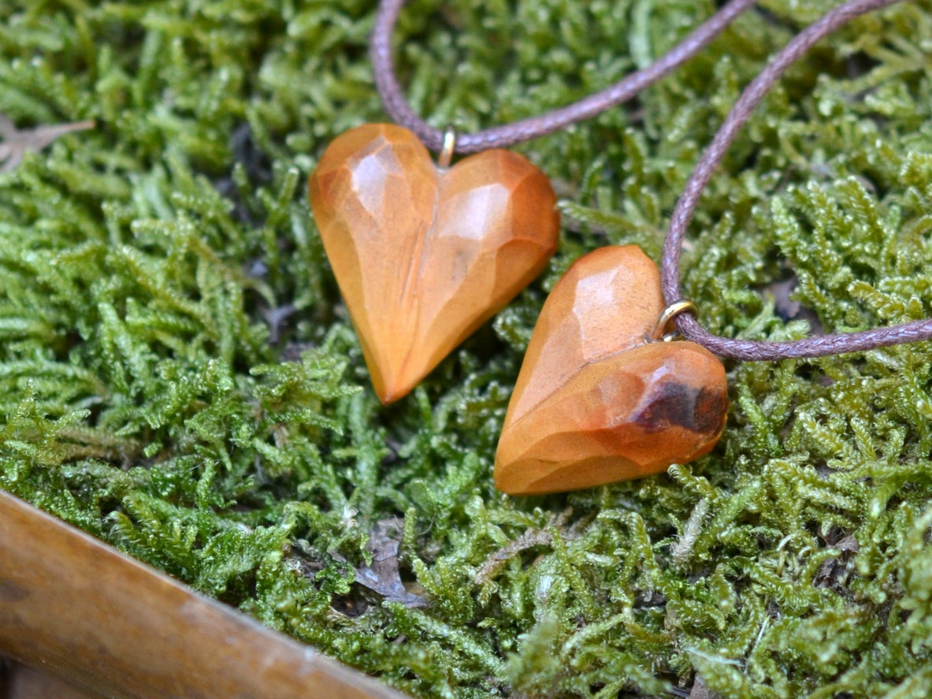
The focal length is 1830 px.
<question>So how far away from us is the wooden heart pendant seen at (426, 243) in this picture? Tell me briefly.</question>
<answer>Estimated at 16.6 centimetres.</answer>
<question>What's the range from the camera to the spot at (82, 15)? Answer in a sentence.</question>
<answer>Its depth is about 18.8 centimetres.</answer>
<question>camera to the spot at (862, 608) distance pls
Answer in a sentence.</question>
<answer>It's roughly 15.0 centimetres from the lens.</answer>
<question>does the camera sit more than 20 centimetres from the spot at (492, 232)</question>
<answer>nope</answer>
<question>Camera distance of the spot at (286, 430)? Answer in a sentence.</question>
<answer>The camera is 16.7 centimetres from the spot at (286, 430).</answer>
